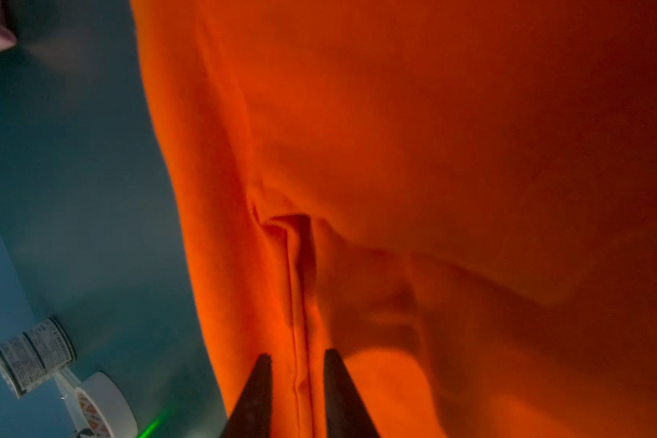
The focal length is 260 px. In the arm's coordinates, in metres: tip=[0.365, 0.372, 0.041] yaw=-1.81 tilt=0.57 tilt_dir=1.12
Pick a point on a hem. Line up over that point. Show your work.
Hem: pixel (299, 317)
Where the gripper would land: (307, 343)
Error right in the picture ≈ -0.005 m
Error up in the picture ≈ 0.010 m
Picture right, in the arm's axes = (cos(yaw), sin(yaw)) = (cos(-1.81), sin(-1.81)) = (-0.237, -0.972)
Picture up, in the arm's axes = (-sin(yaw), cos(yaw)) = (0.972, -0.237)
Move = error right * picture right + error up * picture up = -0.005 * (-0.237, -0.972) + 0.010 * (0.972, -0.237) = (0.011, 0.002) m
Goal = tip + move = (0.365, 0.372) + (0.011, 0.002) = (0.376, 0.374) m
Length of the move = sqrt(0.011^2 + 0.002^2) = 0.011 m
Lined up before moving (within 0.02 m)? 0.011 < 0.02, so yes
